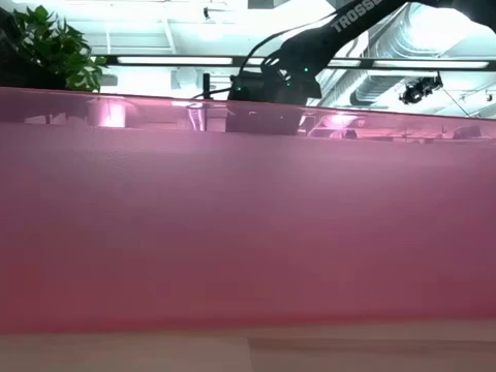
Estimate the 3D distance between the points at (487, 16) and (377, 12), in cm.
13.6
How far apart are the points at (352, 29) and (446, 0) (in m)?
0.14
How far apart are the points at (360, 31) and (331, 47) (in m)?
0.05
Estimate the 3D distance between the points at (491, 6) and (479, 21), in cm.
4.0
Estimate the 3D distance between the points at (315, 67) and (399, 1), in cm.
14.6
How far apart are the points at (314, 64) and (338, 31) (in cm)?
5.7
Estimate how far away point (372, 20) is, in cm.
51.7
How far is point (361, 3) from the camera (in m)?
0.51
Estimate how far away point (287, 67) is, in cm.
54.5
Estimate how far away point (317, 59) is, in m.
0.54
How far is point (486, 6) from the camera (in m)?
0.43
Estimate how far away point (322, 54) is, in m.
0.53
